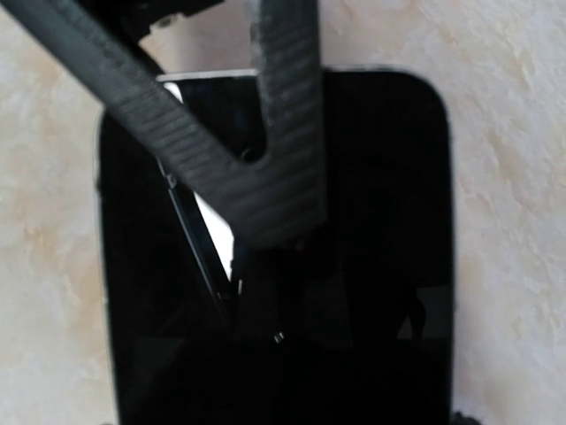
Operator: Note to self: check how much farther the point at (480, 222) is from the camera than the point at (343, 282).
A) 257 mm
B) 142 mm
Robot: B)
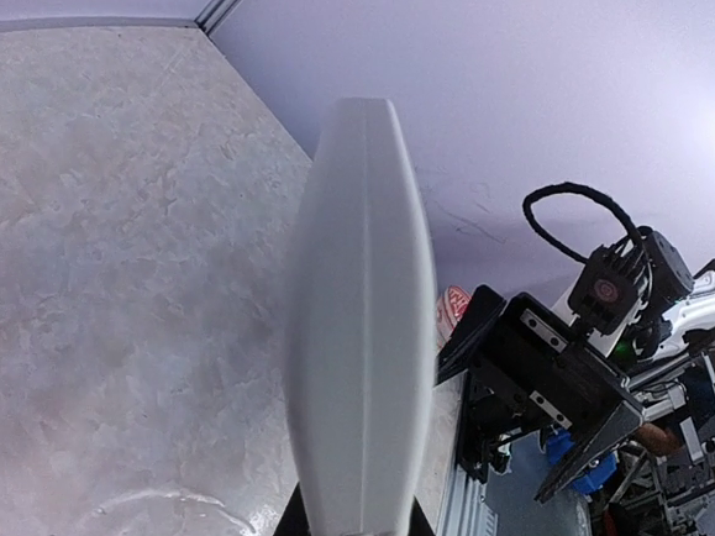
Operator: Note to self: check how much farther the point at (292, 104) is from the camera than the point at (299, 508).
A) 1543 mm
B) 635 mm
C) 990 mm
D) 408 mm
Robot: B)
